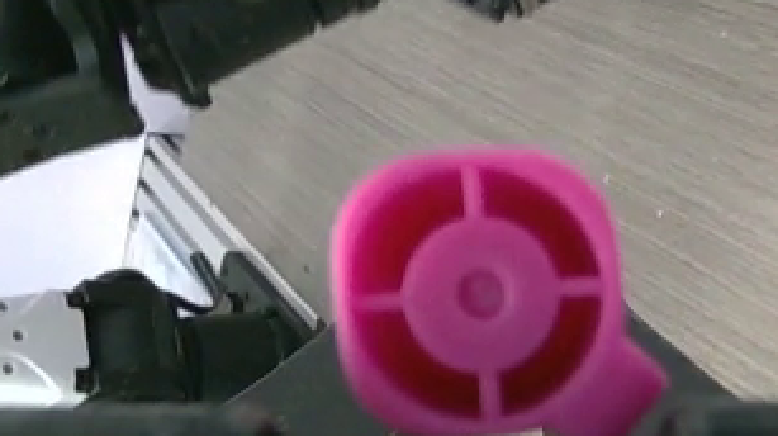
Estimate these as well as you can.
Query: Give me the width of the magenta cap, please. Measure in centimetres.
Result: 1.9 centimeters
